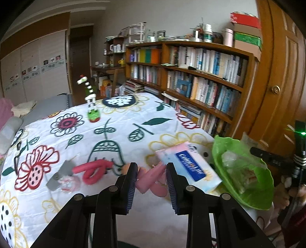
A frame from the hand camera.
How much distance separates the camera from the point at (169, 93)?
116.1 cm
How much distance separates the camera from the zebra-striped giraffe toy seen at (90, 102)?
36.2 cm
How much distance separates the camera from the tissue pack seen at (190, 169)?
20.3 cm
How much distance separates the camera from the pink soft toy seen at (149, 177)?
11.5 cm
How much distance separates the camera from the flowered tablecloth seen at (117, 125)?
38.0 cm
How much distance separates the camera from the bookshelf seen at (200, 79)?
90.5 cm
